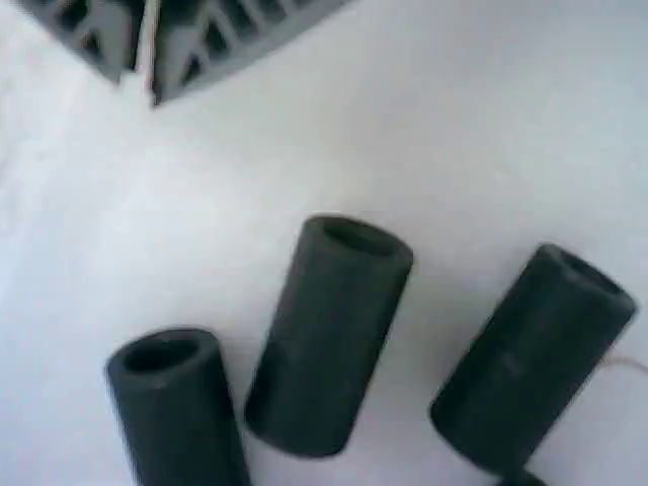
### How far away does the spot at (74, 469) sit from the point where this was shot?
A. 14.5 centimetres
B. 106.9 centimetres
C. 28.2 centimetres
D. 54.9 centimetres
A.

